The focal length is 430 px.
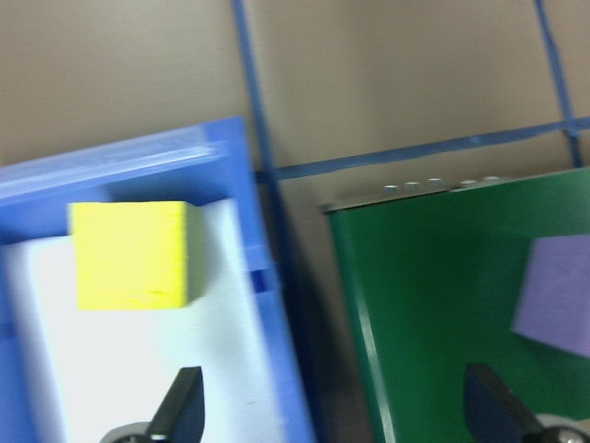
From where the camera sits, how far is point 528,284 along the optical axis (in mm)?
258

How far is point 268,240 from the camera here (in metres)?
0.33

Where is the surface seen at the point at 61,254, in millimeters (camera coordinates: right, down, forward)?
(-166, 23, 297)

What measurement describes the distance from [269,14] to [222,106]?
0.273 ft

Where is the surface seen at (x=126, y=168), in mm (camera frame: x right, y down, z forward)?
(-105, -32, 260)

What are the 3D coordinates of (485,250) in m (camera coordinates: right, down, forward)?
(0.116, 0.018, 0.266)

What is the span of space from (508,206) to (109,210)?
0.24 metres

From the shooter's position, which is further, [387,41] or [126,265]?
[387,41]

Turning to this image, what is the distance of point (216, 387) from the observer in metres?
0.29

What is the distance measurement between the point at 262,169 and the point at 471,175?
162 millimetres

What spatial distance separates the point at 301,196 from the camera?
328 millimetres

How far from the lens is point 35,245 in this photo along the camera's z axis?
11.66 inches

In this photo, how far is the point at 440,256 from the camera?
0.27 meters

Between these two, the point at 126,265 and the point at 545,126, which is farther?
the point at 545,126

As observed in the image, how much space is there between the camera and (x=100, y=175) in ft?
0.85

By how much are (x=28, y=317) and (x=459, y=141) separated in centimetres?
33.8

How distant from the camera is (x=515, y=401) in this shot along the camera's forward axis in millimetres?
116

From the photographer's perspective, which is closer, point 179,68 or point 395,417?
point 395,417

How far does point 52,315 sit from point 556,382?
32.7 centimetres

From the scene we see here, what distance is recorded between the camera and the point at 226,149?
0.26 meters

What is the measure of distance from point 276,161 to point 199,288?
0.11 m
